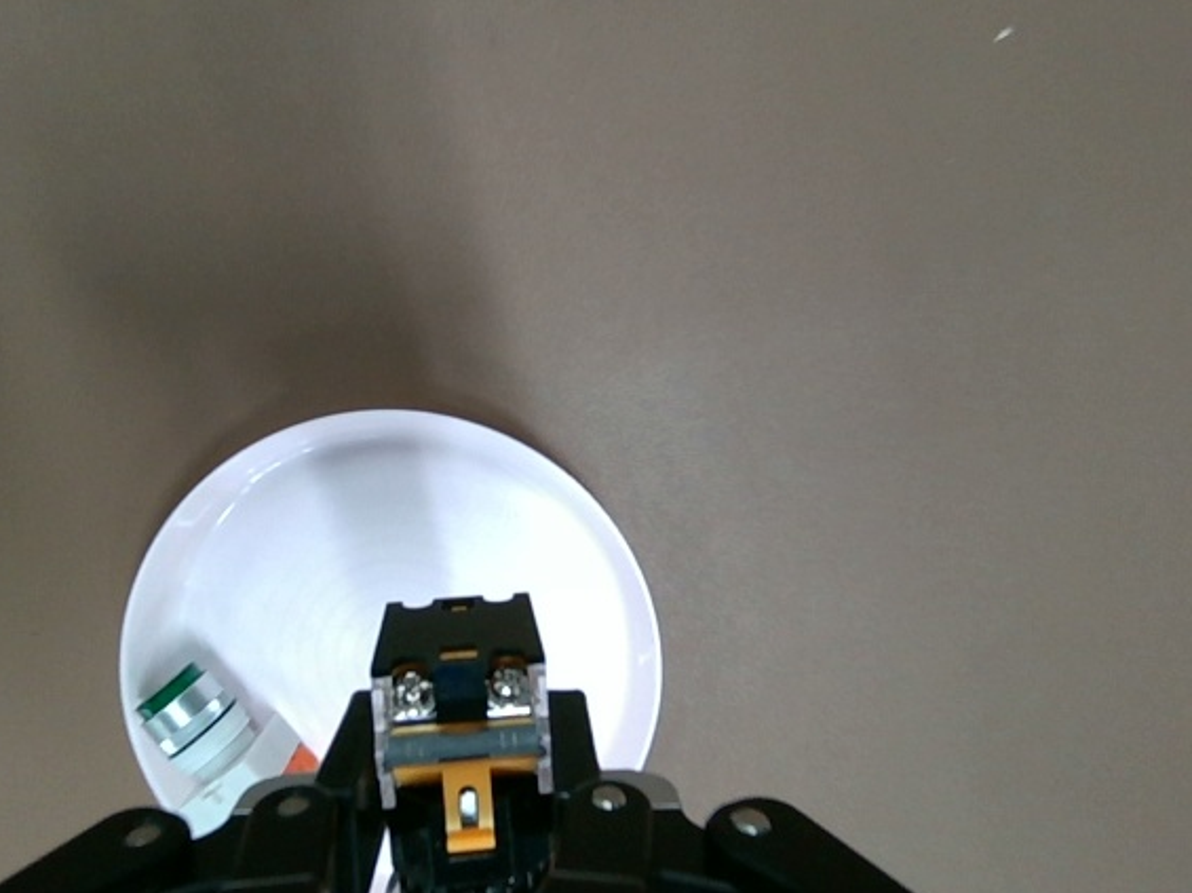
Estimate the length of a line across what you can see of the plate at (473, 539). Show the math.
Real size ≈ 17.8 cm
Edge pixels: (121, 645), (639, 568)
Size in pixels = √((639 − 121)² + (645 − 568)²) = 524 px
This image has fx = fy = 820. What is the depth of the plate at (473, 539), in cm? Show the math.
Depth = focal length × real size ÷ size in pixels = 820 × 17.8 ÷ 524 = 27.9 cm
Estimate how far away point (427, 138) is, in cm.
27.6
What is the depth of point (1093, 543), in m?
0.298
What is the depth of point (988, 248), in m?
0.285
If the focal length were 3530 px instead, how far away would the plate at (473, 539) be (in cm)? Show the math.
Depth = focal length × real size ÷ size in pixels = 3530 × 17.8 ÷ 524 = 119.9 cm
